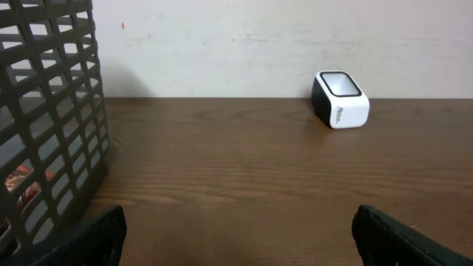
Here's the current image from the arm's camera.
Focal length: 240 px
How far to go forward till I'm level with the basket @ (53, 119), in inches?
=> Looks like 4.9 in.
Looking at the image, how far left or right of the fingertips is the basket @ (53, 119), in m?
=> 0.164 m to the left, approximately.
